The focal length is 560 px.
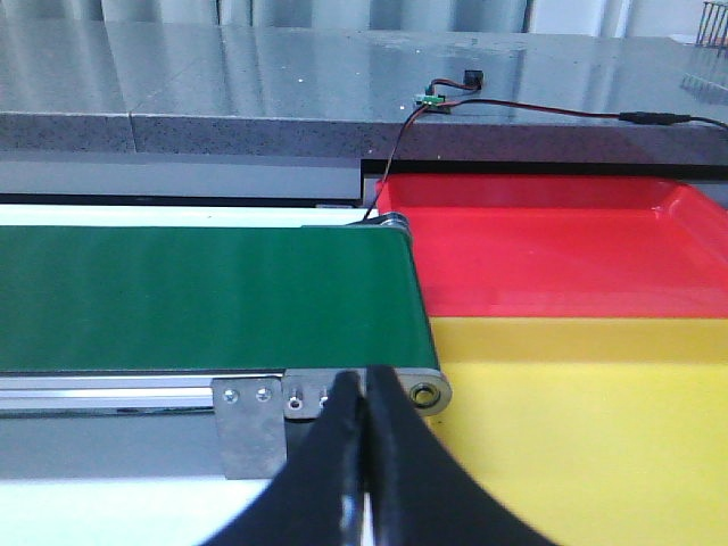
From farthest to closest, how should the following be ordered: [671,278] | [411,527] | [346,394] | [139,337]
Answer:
[671,278], [139,337], [346,394], [411,527]

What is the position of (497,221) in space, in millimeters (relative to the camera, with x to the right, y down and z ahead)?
(138, -39, 565)

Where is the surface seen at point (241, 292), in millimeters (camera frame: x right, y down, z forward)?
(-69, 19, 324)

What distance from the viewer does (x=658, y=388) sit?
360 millimetres

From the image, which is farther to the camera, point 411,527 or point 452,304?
point 452,304

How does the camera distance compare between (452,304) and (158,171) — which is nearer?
(452,304)

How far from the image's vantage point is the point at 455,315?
37.3 centimetres

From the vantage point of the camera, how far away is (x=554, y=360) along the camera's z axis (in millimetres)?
376

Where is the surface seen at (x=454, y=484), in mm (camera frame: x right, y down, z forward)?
(12, 29, 73)

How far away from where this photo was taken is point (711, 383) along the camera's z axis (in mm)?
364

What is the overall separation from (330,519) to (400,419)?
27 mm

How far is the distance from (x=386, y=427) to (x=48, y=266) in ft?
1.053

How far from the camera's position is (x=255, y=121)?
1.753ft

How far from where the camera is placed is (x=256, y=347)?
282mm

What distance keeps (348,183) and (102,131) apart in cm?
24.1

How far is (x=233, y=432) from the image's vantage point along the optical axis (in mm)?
278

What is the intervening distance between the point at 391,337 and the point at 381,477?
0.694ft

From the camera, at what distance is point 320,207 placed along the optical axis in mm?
594

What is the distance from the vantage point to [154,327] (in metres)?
0.294

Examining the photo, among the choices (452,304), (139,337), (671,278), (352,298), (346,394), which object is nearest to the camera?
(346,394)

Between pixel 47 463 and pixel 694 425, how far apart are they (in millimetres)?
366

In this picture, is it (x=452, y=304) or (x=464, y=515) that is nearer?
(x=464, y=515)

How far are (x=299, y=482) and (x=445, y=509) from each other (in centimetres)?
1.9
